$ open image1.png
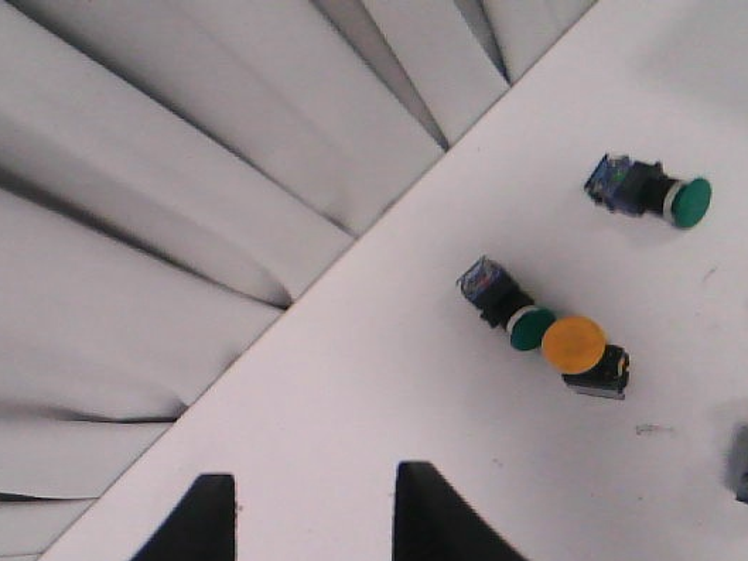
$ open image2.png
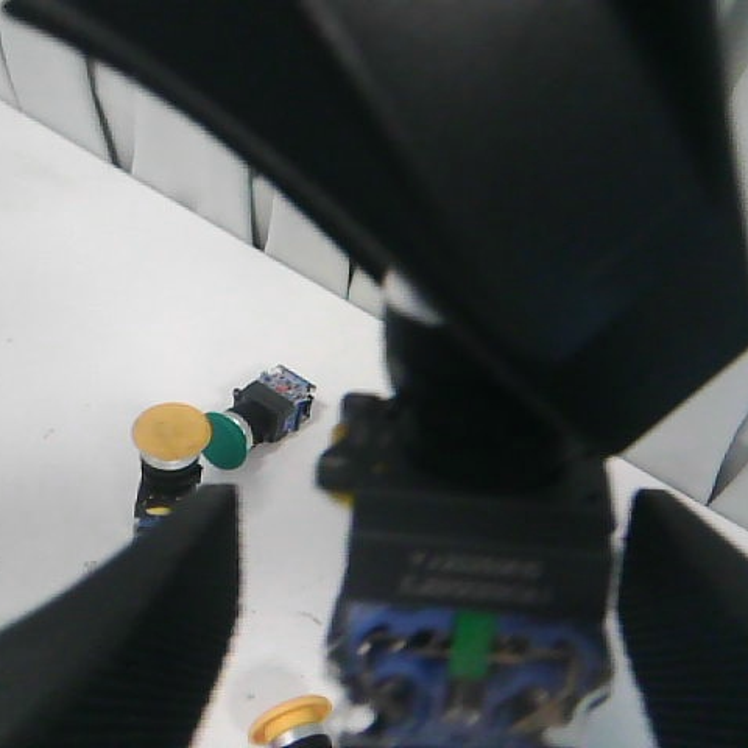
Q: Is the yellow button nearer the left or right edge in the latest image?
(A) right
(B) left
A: (B)
